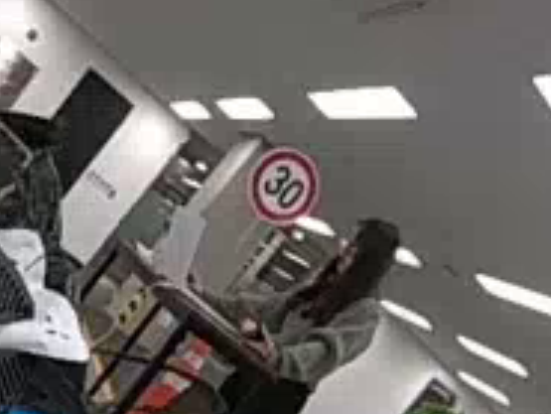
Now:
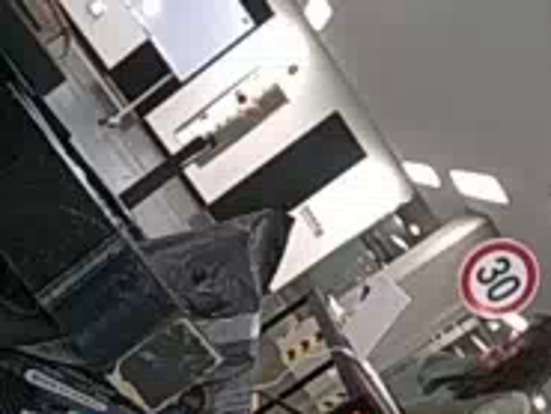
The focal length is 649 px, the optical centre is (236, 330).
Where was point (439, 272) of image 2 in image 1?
[231, 195]
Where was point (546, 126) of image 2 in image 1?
[285, 38]
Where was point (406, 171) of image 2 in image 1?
[175, 111]
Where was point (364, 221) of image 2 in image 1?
[152, 171]
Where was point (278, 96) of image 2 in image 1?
[27, 66]
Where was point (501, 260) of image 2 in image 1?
[281, 169]
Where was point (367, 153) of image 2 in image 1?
[134, 103]
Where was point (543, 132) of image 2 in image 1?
[284, 44]
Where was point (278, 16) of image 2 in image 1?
out of view
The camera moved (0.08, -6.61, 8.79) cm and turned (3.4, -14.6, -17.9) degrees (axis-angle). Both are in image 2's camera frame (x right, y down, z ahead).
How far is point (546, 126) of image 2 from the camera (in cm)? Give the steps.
Same point in image 1: (285, 38)
Lens distortion: small
Corrected for the turn = (285, 38) rotated by (-3.4, 14.6, 17.9) degrees = (541, 121)
Disparity in x = 541 - 546 = -5 px, too small to triangulate
Depth by eye: about 388.3 cm
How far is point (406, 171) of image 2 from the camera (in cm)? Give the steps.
Same point in image 1: (175, 111)
Lens distortion: small
Corrected for the turn = (175, 111) rotated by (-3.4, 14.6, 17.9) degrees = (404, 166)
Disparity in y = 166 - 171 = -5 px, too small to triangulate
Depth by eye: about 648.4 cm
